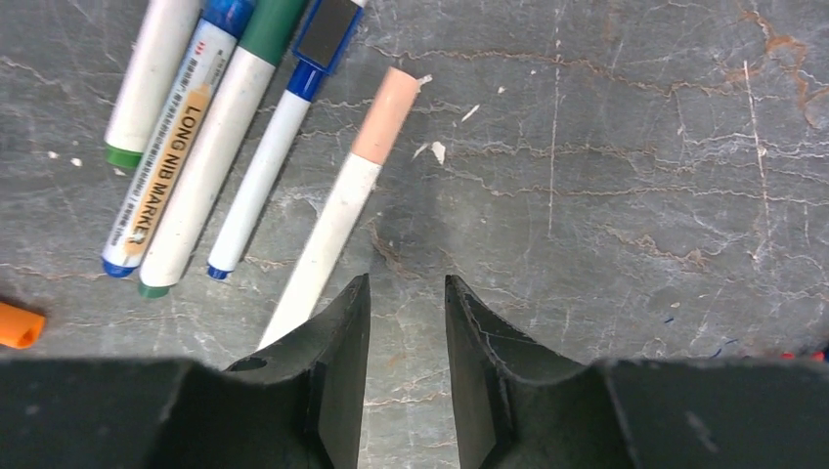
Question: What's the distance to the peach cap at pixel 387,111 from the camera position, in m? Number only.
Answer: 0.141

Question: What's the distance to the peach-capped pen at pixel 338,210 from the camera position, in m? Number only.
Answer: 0.147

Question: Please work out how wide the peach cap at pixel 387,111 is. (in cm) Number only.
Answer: 1.2

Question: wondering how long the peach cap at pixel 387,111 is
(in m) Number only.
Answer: 0.032

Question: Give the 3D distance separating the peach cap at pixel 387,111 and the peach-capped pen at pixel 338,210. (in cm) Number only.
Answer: 3.7

